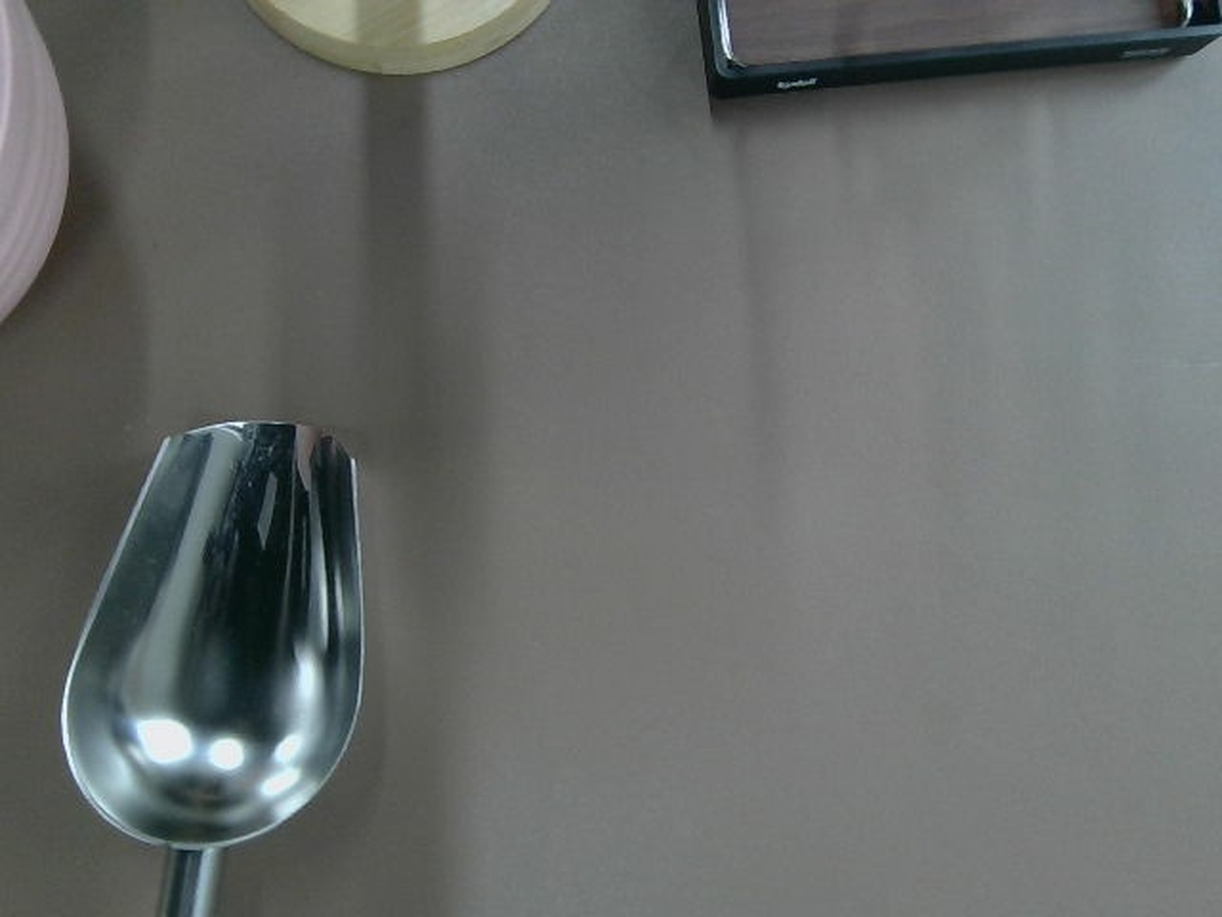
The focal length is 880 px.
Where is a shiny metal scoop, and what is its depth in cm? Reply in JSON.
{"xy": [214, 688], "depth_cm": 28.8}
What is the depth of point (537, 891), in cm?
33.5
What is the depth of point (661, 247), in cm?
35.5
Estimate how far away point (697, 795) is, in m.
0.340
